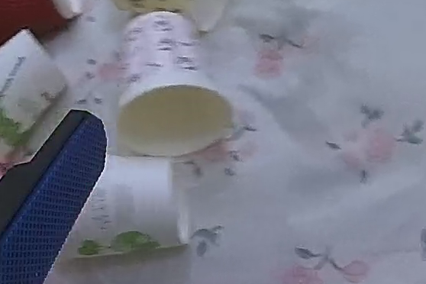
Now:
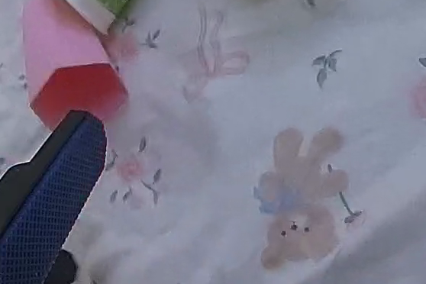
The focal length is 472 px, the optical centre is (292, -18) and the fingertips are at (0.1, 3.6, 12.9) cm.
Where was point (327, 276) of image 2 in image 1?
out of view
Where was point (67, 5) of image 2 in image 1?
out of view
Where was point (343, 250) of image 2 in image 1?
out of view
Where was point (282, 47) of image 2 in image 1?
[167, 212]
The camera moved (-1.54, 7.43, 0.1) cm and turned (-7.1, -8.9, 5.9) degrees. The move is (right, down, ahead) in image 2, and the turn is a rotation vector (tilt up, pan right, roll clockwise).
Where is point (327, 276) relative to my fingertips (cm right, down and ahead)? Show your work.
Match in image 1: out of view, so can't triangulate
Estimated depth ≈ 19.6 cm
Right of the camera ≈ 1.7 cm
Down from the camera ≈ 14.3 cm
Offset = (right, down, depth) - fingertips = (1.7, 14.3, 19.6) - (0.1, 3.6, 12.9) = (1.6, 10.7, 6.7) cm
If I closed now, would that point be between the fingertips? no
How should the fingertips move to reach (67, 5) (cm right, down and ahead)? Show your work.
Match in image 1: out of view, so can't triangulate
Estimated depth ≈ 30.9 cm
Right of the camera ≈ -16.0 cm
Down from the camera ≈ 1.7 cm
Offset = (right, down, depth) - fingertips = (-16.0, 1.7, 30.9) - (0.1, 3.6, 12.9) = (-16.1, -1.9, 18.0) cm
If I closed now, would that point be between the fingertips? no
